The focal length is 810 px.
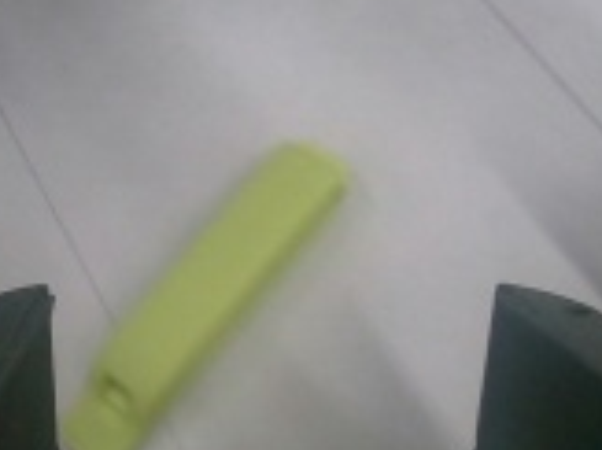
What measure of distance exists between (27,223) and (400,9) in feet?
0.276

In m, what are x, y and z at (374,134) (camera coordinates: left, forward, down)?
(-0.013, 0.155, -0.016)

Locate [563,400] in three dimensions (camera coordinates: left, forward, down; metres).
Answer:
(-0.026, 0.083, 0.018)

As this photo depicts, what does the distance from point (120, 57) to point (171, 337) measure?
67mm

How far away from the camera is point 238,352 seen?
0.450ft

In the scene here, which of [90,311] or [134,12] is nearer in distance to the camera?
[90,311]

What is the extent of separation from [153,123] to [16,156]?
0.092 ft

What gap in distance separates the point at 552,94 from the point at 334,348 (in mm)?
63

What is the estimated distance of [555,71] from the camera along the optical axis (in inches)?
6.24

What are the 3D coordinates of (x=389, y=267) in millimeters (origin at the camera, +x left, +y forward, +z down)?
(-15, 143, 8)

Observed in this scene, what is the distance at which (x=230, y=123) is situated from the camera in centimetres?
15.7

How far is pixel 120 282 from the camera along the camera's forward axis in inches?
5.67

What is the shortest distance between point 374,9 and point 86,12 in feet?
0.195

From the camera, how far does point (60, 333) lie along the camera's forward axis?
5.52 inches

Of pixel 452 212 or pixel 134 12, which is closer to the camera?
pixel 452 212

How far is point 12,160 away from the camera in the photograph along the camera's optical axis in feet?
0.511

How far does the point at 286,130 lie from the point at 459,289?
4.4cm

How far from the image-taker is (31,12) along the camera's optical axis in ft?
0.561

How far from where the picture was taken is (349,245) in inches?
5.71

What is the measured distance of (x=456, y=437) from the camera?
13.0 centimetres
